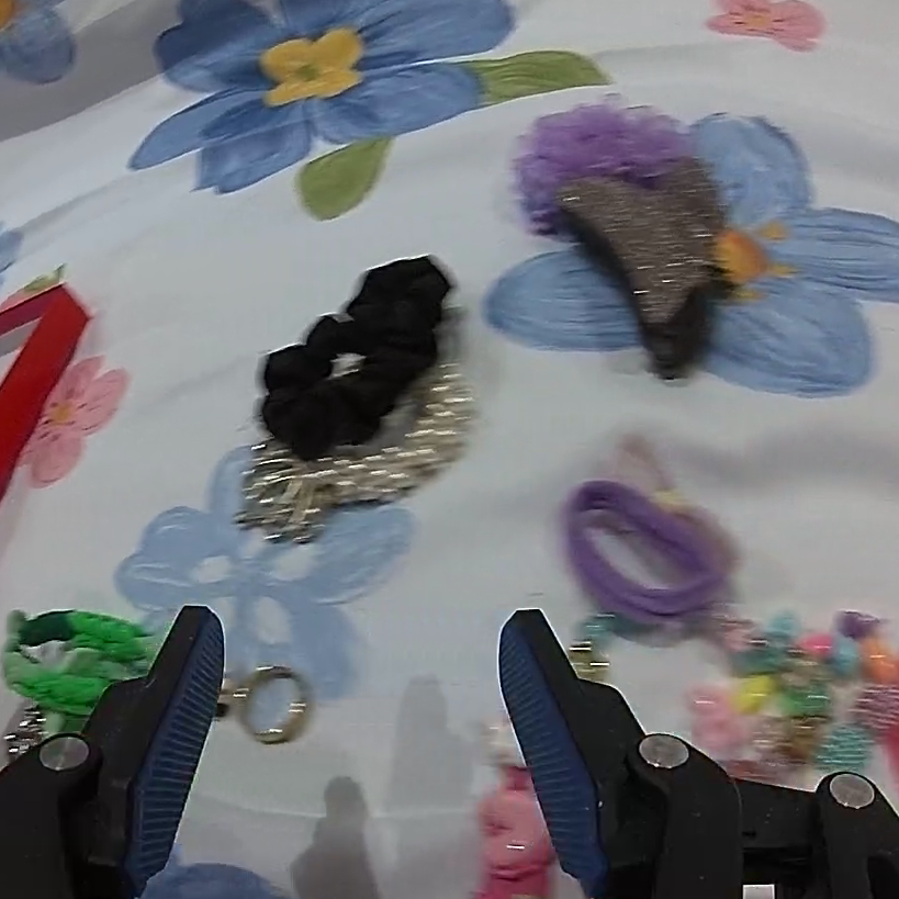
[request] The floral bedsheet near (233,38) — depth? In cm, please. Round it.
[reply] Approximately 45cm.
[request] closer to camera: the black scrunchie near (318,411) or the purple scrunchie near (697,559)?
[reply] the purple scrunchie
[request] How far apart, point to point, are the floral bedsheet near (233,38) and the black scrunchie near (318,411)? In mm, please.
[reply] Around 396mm.
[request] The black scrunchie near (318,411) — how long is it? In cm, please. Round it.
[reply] About 8cm, I think.
